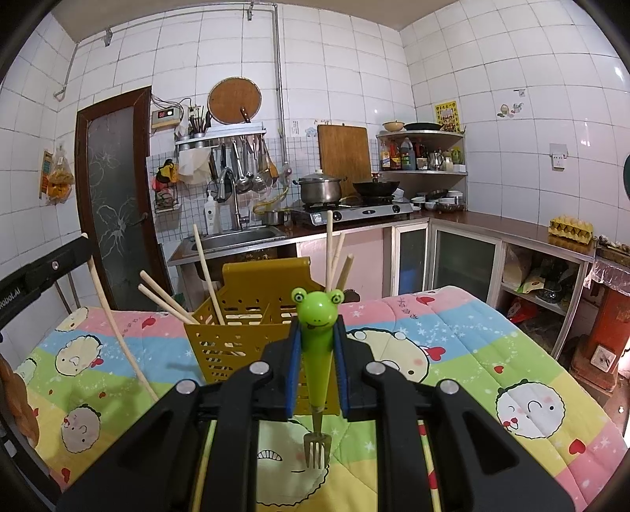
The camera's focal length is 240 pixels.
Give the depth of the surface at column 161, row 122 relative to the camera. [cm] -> Around 114.4 cm.
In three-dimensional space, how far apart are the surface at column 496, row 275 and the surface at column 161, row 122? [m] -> Around 2.192 m.
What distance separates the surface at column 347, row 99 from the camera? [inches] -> Around 64.1 in.
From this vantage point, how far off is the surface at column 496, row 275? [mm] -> Around 1044 mm.
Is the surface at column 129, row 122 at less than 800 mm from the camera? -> No.
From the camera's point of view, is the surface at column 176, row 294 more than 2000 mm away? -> No.
